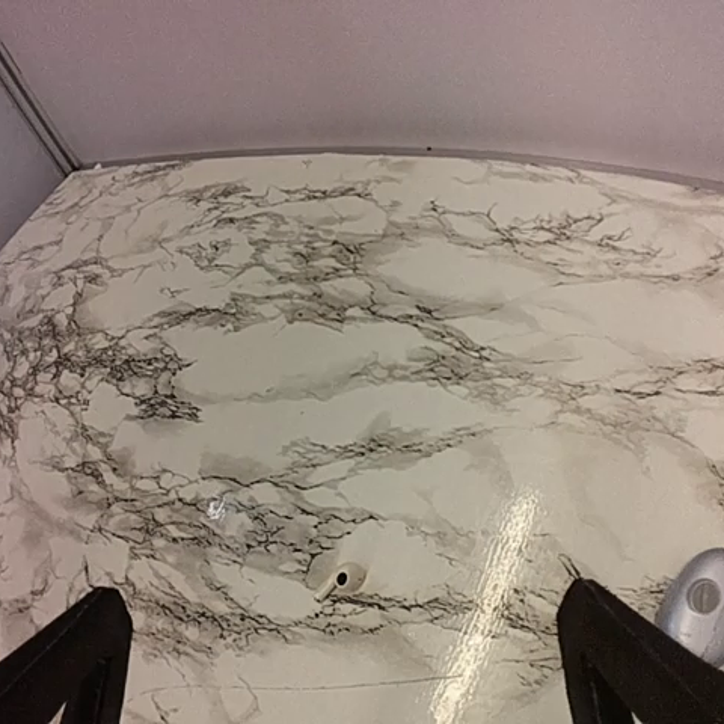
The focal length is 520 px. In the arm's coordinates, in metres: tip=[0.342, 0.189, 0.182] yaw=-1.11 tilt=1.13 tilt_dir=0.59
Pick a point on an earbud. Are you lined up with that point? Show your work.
Earbud: pixel (341, 576)
Spot straight below the gripper: (439, 667)
Error right in the image ~ -0.050 m
Error up in the image ~ 0.055 m
Image right, in the arm's axes = (cos(yaw), sin(yaw)) = (cos(-1.11), sin(-1.11)) = (0.445, -0.896)
Image up, in the arm's axes = (-sin(yaw), cos(yaw)) = (0.896, 0.445)
Move = error right * image right + error up * image up = -0.050 * (0.445, -0.896) + 0.055 * (0.896, 0.445) = (0.027, 0.069) m
Goal = tip + move = (0.342, 0.189) + (0.027, 0.069) = (0.369, 0.258) m
Length of the move = sqrt(0.027**2 + 0.069**2) = 0.074 m
Lined up (within 0.02 m)? 0.074 >= 0.02, so no
